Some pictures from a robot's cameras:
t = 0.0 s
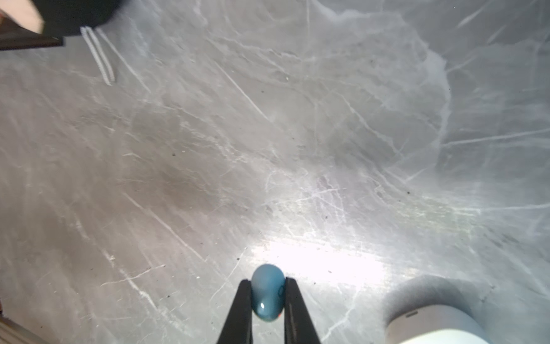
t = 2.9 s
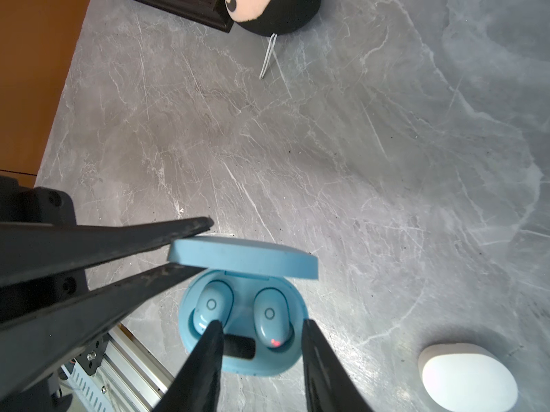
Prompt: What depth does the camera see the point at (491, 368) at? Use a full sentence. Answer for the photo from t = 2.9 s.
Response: The distance from the camera to the point at (491, 368) is 188 mm.

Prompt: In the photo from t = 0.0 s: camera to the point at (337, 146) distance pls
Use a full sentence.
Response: The range from the camera to the point at (337, 146) is 150 mm.

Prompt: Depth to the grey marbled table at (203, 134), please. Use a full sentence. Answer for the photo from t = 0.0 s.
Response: The distance between the lens and the grey marbled table at (203, 134) is 187 mm.

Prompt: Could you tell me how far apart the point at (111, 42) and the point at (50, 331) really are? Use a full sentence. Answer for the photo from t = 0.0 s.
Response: The estimated distance from the point at (50, 331) to the point at (111, 42) is 477 mm.

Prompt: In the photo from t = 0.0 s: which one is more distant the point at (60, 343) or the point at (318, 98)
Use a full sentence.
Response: Of the point at (60, 343) and the point at (318, 98), the camera is farther from the point at (60, 343).

